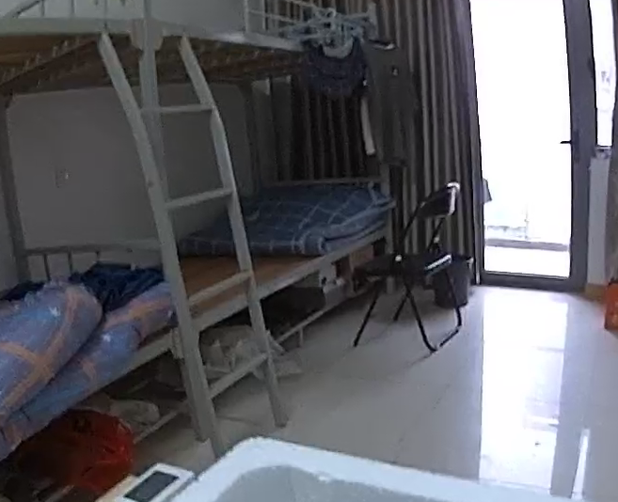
| real distance the surface at (338, 101) to the surface at (604, 478) | 9 ft |
| the surface at (444, 198) depth | 9 ft |
| less depth (the surface at (486, 427) vs the surface at (604, 478)) | The surface at (604, 478) |
